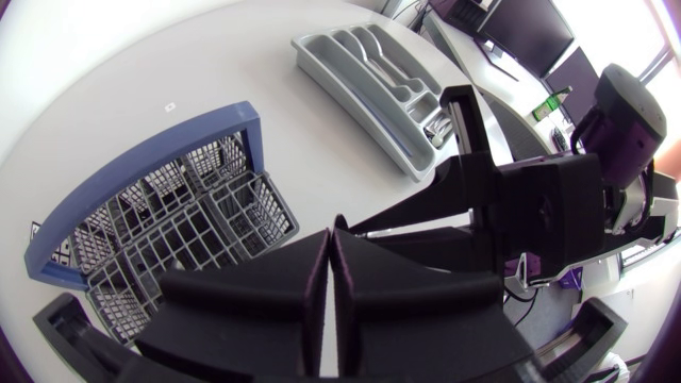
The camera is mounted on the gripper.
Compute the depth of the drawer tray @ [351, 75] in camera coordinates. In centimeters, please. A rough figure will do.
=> Around 46 cm.
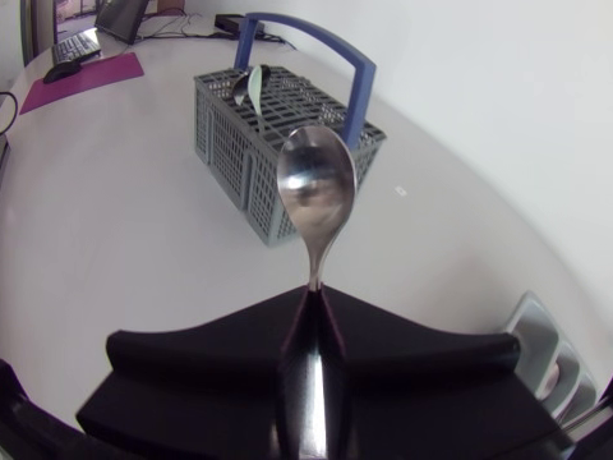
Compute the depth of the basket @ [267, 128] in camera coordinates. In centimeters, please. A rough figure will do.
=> Around 27 cm.
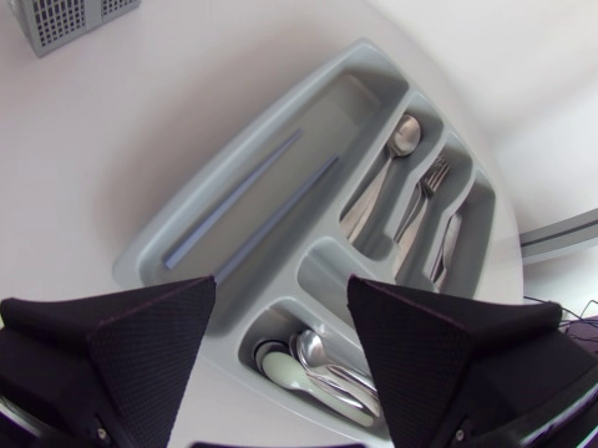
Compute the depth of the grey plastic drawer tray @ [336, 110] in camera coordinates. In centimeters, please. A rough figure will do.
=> Around 30 cm.
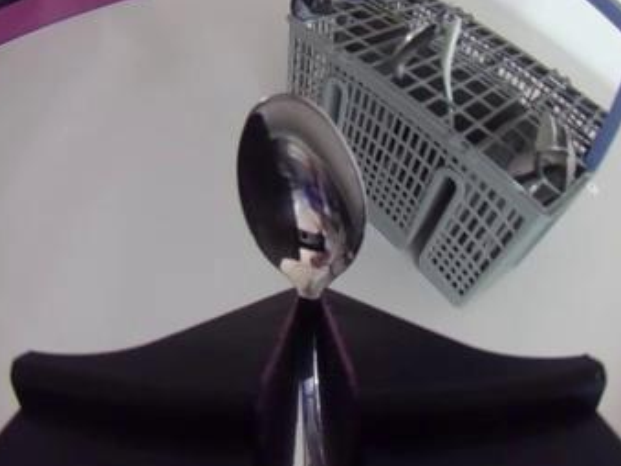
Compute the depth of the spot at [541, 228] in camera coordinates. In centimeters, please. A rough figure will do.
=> Around 20 cm.
